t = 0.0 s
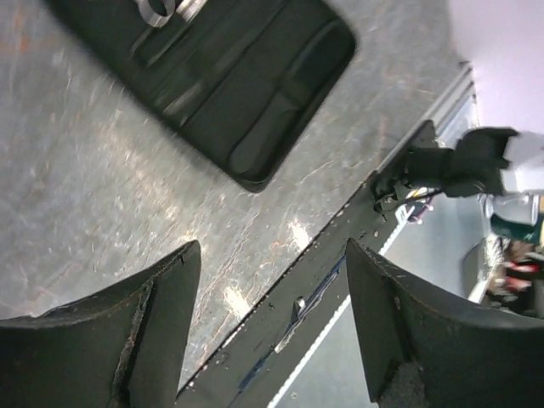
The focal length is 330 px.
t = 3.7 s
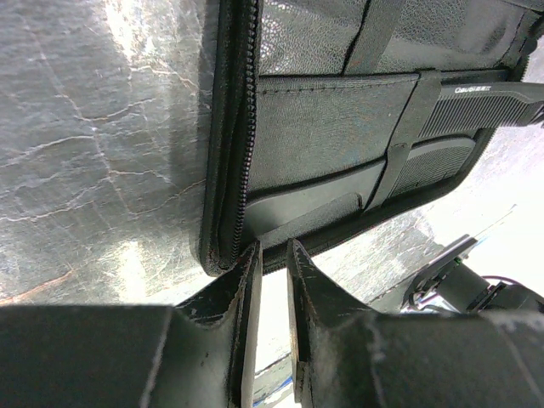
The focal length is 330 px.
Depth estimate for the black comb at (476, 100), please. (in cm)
about 18.5 centimeters
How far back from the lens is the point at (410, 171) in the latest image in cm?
about 19.9 centimeters
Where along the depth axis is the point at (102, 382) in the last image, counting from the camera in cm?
about 2.9 centimeters
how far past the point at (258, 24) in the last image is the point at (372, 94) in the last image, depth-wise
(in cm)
about 4.8 centimeters
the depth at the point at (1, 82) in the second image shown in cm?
about 6.7 centimeters
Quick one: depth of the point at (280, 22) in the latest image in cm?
about 9.4 centimeters
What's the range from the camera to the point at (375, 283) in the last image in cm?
about 34.6 centimeters
